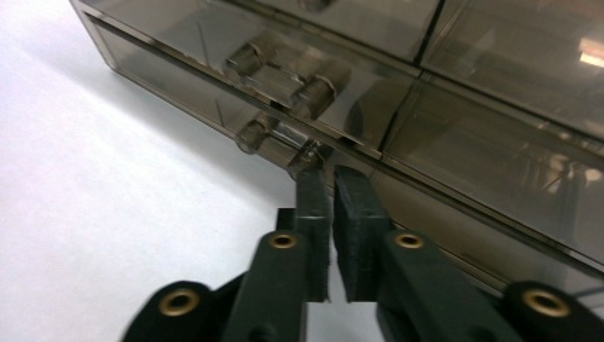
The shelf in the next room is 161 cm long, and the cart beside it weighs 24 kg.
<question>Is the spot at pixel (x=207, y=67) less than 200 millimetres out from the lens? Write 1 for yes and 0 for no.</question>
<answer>1</answer>
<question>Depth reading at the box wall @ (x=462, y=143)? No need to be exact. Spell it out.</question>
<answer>seventy-nine millimetres</answer>
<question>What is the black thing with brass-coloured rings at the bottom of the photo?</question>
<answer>A robot gripper</answer>
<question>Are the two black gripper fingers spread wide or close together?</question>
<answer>They are close together, with only a narrow gap between them.</answer>
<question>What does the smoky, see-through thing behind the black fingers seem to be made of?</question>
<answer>It seems to be made of tinted clear plastic.</answer>
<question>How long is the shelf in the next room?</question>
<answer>161 cm</answer>
